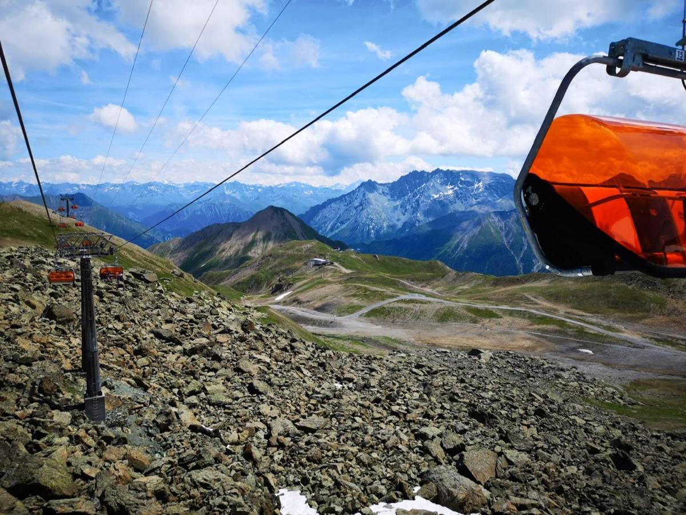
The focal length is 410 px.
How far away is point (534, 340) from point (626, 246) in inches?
3214

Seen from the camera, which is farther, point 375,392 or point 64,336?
point 375,392

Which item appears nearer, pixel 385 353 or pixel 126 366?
pixel 126 366

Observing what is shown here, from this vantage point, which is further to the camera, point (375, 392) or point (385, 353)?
point (385, 353)

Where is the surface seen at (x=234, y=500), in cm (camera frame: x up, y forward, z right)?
(-961, 1638, -431)

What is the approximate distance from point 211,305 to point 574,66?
44.8 m

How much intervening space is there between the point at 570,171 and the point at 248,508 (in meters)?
16.6

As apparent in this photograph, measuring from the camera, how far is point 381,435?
992 inches

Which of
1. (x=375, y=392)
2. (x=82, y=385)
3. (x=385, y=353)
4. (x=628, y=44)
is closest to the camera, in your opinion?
(x=628, y=44)

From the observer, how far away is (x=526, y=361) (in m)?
62.3

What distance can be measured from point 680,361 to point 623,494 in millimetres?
56424

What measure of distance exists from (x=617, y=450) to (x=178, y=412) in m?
30.8

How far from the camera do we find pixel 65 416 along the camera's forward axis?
59.1ft

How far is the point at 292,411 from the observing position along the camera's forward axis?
88.6ft

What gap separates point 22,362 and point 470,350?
57863mm

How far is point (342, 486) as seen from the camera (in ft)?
64.2

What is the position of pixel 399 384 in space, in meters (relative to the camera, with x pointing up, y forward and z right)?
(-11.65, 37.91, 5.21)

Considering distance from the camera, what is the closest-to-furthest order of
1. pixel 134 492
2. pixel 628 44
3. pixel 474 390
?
pixel 628 44 < pixel 134 492 < pixel 474 390

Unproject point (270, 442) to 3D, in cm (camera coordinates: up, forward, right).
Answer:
(-999, 2234, -391)

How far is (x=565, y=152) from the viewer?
19.3 feet

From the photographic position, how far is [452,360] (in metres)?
57.5

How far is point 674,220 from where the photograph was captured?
18.8 ft

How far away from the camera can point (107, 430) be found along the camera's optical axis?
18.5 m
